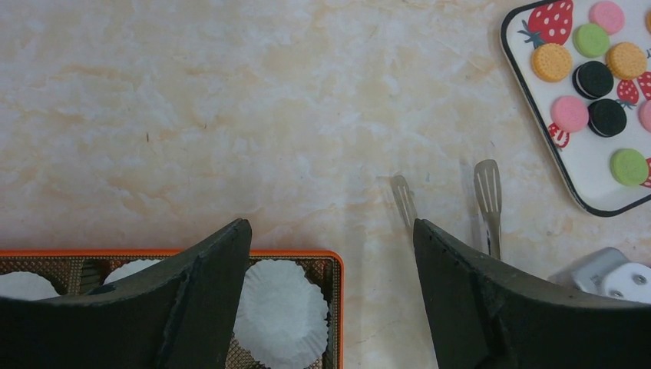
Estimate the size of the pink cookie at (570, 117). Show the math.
Actual span ≈ 4.5 cm
Endpoints: (570, 96), (570, 132)
Span in pixels = 132 - 96 = 36 px
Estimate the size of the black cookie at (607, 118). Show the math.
Actual span ≈ 4.6 cm
Endpoints: (606, 99), (608, 136)
Span in pixels = √((608 - 606)² + (136 - 99)²) = 37 px
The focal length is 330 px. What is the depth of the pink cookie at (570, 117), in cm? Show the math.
Distance = focal length × actual span / span in pixels = 330 × 4.5 / 36 = 41.2 cm
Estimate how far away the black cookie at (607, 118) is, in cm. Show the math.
Distance = focal length × actual span / span in pixels = 330 × 4.6 / 37 = 41.0 cm
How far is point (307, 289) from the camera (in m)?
0.32
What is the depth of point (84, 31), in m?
0.33
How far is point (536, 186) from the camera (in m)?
0.38
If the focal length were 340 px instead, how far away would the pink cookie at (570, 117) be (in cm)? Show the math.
Distance = focal length × actual span / span in pixels = 340 × 4.5 / 36 = 42.5 cm
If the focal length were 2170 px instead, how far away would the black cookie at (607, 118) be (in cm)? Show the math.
Distance = focal length × actual span / span in pixels = 2170 × 4.6 / 37 = 269.8 cm
